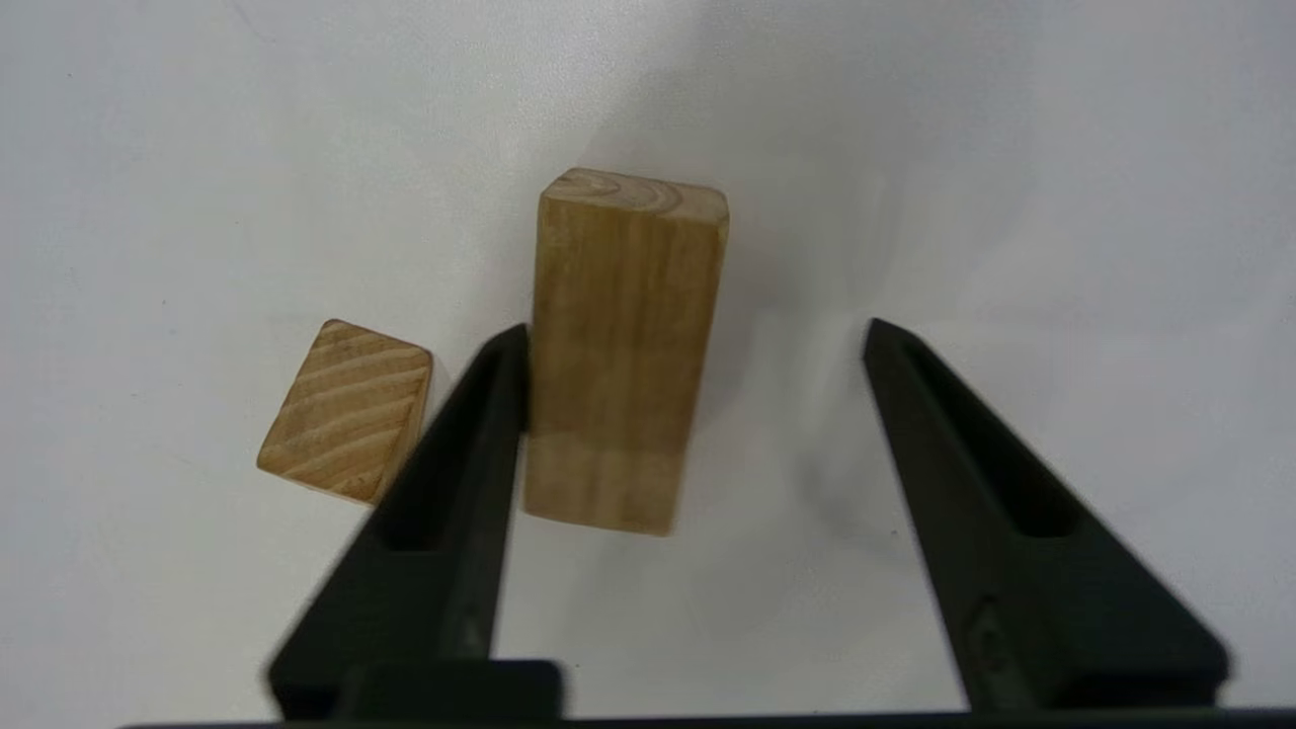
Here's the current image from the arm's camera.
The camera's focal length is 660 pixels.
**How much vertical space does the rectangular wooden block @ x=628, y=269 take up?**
3.0 cm

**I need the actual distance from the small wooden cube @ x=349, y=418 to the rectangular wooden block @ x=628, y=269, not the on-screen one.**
7.3 cm

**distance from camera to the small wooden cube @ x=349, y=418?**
13.6 cm

